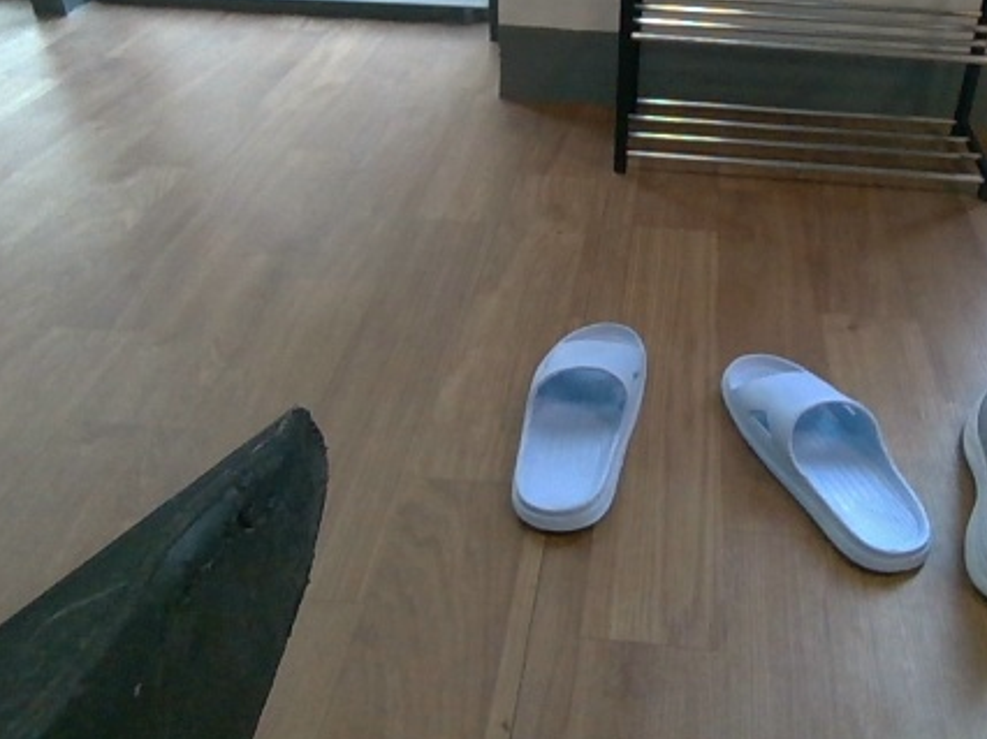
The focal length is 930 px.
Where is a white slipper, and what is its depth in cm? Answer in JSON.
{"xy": [819, 441], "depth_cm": 77.3}
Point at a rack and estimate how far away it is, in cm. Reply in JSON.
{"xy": [659, 130], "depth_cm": 130.3}
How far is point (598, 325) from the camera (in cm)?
89.1
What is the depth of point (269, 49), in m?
1.57
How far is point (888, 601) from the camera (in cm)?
67.9
